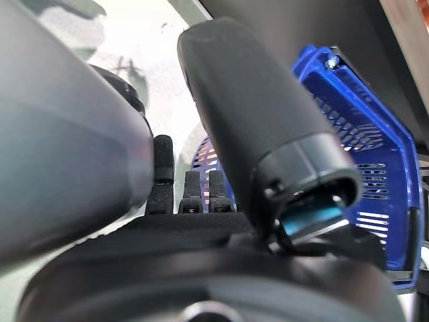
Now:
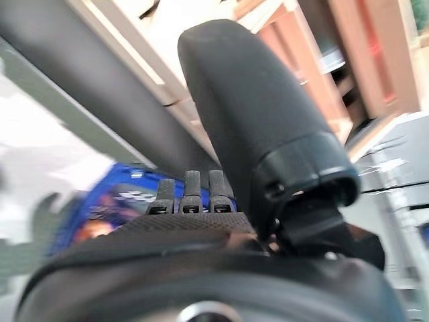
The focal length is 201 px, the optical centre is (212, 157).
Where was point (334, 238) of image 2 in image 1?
on the gripper
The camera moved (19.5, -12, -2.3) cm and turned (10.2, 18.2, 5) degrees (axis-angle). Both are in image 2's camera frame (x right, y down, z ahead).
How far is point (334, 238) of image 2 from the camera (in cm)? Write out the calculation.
Same point in image 1: it moves with the camera, so can't triangulate
Estimated depth ≈ 5.5 cm
